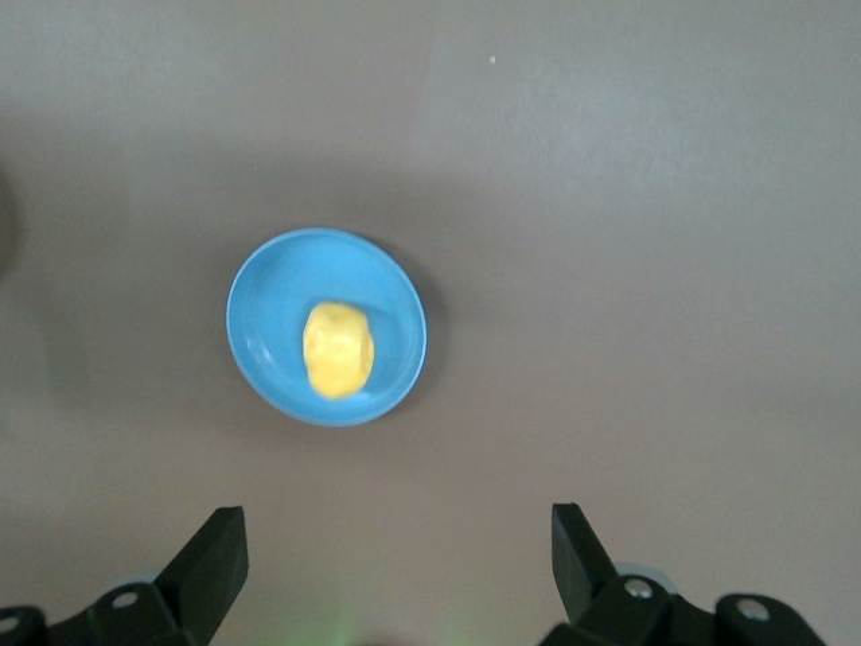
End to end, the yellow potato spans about 90 mm.
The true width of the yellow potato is 64 mm.
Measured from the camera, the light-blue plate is 511 mm away.
